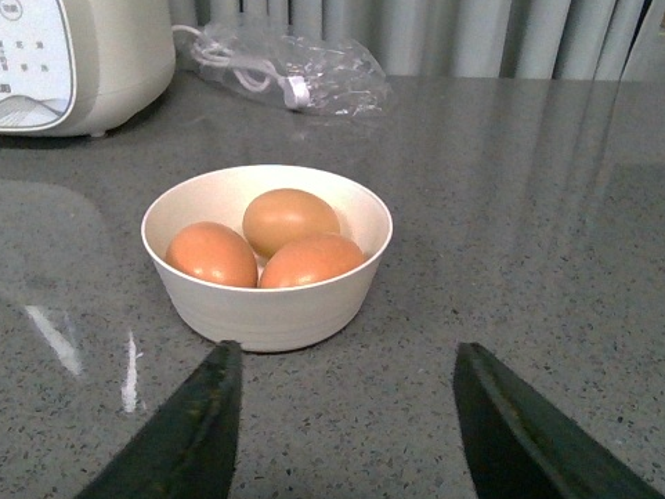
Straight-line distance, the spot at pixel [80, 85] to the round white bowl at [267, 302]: 0.285 m.
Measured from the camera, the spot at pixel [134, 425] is 0.214 m away.
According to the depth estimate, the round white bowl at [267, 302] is 0.218 m from the camera.
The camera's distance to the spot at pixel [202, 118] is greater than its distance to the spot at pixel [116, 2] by 0.110 m.
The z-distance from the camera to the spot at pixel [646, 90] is 0.636 m.
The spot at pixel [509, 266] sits 0.323 m from the camera.
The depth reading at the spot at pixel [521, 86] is 0.638 m.
